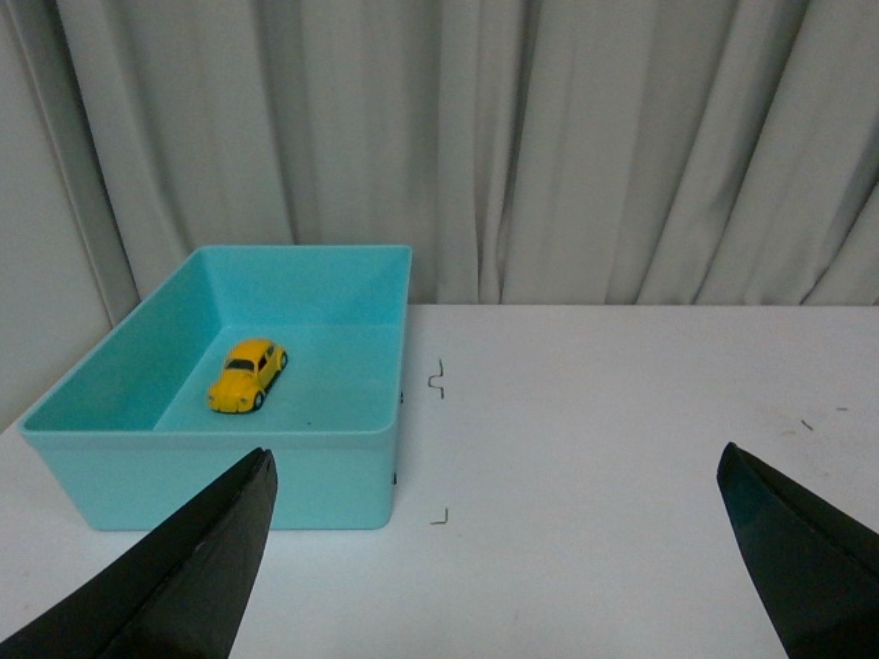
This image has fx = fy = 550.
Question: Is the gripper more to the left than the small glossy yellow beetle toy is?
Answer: no

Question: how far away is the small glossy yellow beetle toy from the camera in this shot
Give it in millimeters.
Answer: 489

